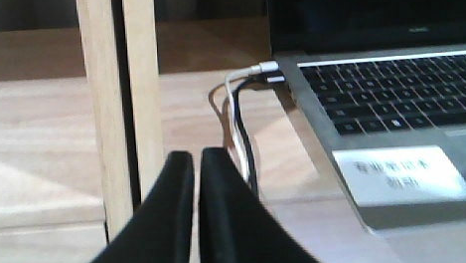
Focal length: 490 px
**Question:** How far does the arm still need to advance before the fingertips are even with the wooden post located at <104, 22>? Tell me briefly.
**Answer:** Close to 0.166m.

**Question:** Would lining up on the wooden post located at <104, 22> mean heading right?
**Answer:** No.

